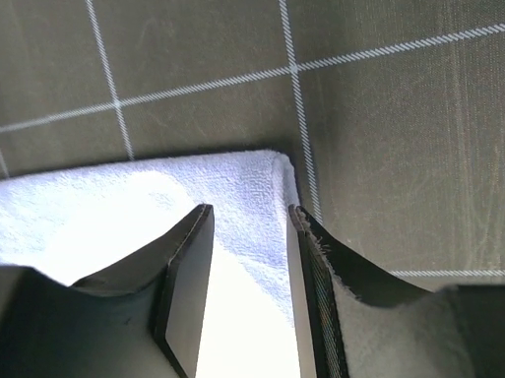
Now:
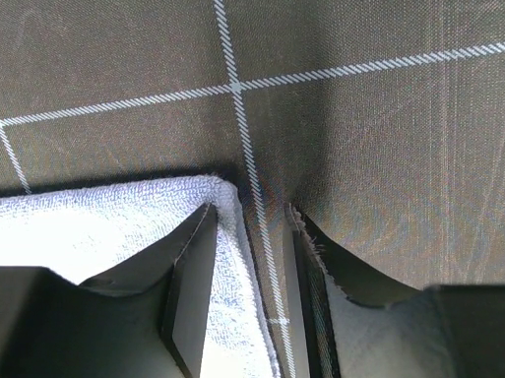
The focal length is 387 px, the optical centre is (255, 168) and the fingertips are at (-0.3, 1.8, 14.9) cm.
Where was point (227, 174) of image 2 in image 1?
[283, 143]
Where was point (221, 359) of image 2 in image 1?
[270, 310]
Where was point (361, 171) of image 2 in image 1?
[391, 134]
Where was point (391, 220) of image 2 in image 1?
[418, 176]
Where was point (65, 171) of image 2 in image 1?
[162, 141]
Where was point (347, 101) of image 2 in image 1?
[378, 76]
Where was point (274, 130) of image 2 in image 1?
[322, 102]
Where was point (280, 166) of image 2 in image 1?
[326, 131]
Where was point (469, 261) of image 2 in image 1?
[488, 214]
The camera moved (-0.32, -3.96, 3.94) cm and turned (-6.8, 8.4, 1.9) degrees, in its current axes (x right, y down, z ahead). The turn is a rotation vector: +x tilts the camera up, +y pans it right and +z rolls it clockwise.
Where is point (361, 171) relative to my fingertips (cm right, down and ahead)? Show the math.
In image 1: (391, 134)
Lens distortion: small
With the camera's turn undone = (391, 134) rotated by (6.8, -8.4, -1.9) degrees = (330, 86)
Shift in y = 86 − 171 = -85 px
Pixels from centre = 86 − 168 = -82 px
Depth = (focal length × move down − pixels from centre × move ahead) ÷ shift = (387 × (-3.96) − (-82) × 3.94) ÷ (-85) = (-1532.52 − (-323.08)) ÷ (-85) = -1209.44 ÷ (-85) = 14.2 cm
Right of the camera = (x − centre x) × depth ÷ focal length = (361 − 255) × 14.2 ÷ 387 = 3.9 cm
Down from the camera = (y − centre y) × depth ÷ focal length = (171 − 168) × 14.2 ÷ 387 = 0.1 cm
From the fingertips = (right, down, depth) − fingertips = (3.9, 0.1, 14.2) − (-0.3, 1.8, 14.9) = (4.2, -1.7, -0.7) cm
If I closed now, would that point be between the fingertips? maybe
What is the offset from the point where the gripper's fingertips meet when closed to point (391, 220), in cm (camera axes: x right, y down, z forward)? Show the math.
In image 1: (418, 176)
Lens distortion: small
With the camera's turn undone = (418, 176) rotated by (6.8, -8.4, -1.9) degrees = (355, 126)
Shift in y = 126 − 220 = -94 px
Pixels from centre = 126 − 168 = -42 px
Depth = (focal length × move down − pixels from centre × move ahead) ÷ shift = (387 × (-3.96) − (-42) × 3.94) ÷ (-94) = (-1532.52 − (-165.48)) ÷ (-94) = -1367.04 ÷ (-94) = 14.5 cm
Right of the camera = (x − centre x) × depth ÷ focal length = (391 − 255) × 14.5 ÷ 387 = 5.1 cm
Down from the camera = (y − centre y) × depth ÷ focal length = (220 − 168) × 14.5 ÷ 387 = 1.9 cm
From the fingertips = (right, down, depth) − fingertips = (5.1, 1.9, 14.5) − (-0.3, 1.8, 14.9) = (5.4, 0.1, -0.4) cm
If I closed now, would that point be between the fingertips? no
